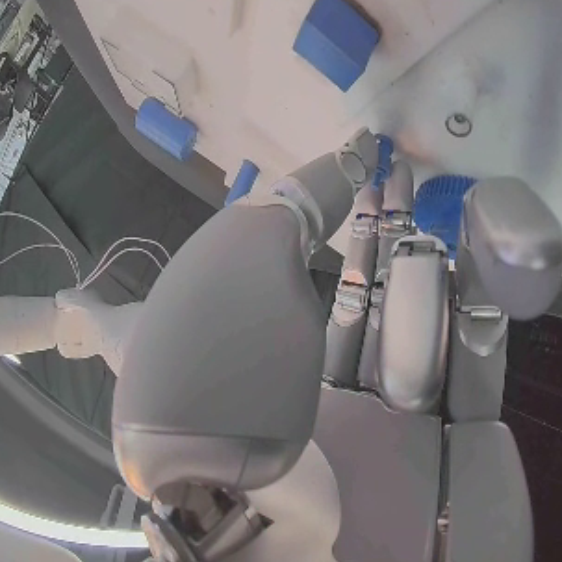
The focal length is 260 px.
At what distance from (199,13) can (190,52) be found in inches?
1.55

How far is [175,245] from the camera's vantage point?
131.2 cm

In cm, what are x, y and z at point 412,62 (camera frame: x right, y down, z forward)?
(4.2, -5.6, 6.1)

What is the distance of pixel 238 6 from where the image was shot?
0.078 meters

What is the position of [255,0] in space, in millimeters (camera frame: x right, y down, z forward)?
(-13, -87, 74)

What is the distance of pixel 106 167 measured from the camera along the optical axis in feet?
4.033

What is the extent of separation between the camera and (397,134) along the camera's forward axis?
96 mm

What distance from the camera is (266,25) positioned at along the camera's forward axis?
0.082 meters

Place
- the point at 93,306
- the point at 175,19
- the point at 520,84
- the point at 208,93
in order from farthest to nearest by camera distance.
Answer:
the point at 93,306 > the point at 208,93 > the point at 175,19 > the point at 520,84

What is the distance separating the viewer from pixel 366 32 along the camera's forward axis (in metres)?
0.057

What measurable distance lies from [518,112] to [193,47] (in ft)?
0.532

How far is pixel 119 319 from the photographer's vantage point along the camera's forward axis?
0.393 m

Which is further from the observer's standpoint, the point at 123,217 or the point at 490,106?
the point at 123,217

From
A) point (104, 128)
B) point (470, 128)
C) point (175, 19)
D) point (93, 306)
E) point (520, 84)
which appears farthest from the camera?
point (104, 128)

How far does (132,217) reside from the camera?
126.9 centimetres

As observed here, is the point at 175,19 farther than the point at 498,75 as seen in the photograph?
Yes

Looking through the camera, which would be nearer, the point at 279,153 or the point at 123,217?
the point at 279,153

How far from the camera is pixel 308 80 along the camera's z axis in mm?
98

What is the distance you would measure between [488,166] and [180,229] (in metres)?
1.432

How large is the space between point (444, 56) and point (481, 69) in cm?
1.3

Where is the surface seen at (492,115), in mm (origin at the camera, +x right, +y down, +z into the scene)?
(74, -45, 60)

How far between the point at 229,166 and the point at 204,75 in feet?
0.426

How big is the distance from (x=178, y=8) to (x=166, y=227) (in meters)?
1.368
